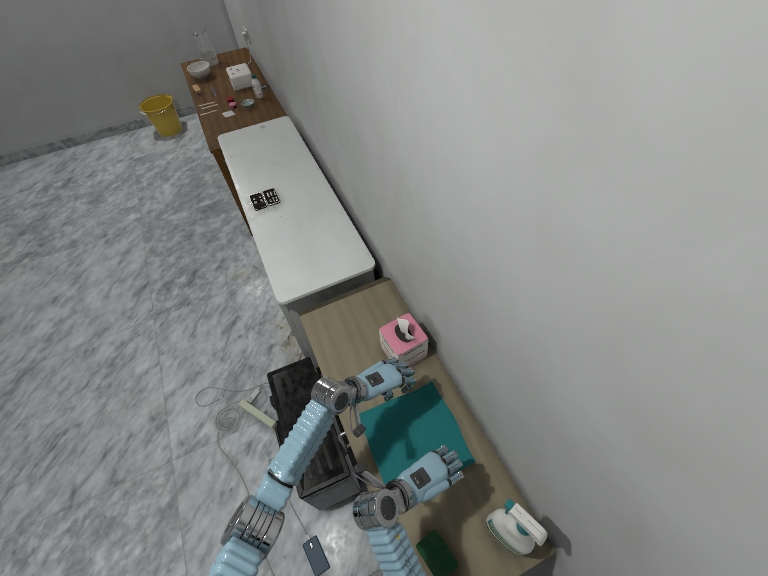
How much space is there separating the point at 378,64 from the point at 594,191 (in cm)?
61.9

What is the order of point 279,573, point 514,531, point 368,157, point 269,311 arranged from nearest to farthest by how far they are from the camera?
point 514,531
point 368,157
point 279,573
point 269,311

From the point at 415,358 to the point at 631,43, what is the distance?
101.2cm

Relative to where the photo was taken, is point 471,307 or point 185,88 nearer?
point 471,307

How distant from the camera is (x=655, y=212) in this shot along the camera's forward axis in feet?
1.257

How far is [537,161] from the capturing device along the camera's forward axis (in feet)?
1.672

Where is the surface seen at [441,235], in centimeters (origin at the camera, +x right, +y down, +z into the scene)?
(13.2, -12.1, 89.1)

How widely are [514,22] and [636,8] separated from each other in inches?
6.33

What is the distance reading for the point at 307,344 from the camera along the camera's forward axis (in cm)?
176.5

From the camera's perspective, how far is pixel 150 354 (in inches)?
87.85

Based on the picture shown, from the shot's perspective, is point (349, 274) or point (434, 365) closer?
point (434, 365)

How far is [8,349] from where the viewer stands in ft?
7.538

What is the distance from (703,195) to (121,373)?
8.515 ft

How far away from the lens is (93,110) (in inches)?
133.16

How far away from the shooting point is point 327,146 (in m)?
1.652

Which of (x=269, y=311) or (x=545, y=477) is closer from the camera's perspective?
(x=545, y=477)

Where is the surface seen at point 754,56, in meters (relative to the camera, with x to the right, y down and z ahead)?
(0.259, -0.162, 0.271)

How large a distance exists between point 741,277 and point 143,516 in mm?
2246

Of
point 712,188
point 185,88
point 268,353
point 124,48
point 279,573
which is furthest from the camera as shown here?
point 185,88

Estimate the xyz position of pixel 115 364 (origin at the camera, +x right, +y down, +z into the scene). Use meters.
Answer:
(-1.529, 0.436, 2.205)

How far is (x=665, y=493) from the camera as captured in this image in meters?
0.523

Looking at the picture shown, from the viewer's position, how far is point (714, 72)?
29.6 centimetres

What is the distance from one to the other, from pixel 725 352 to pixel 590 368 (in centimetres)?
20.9
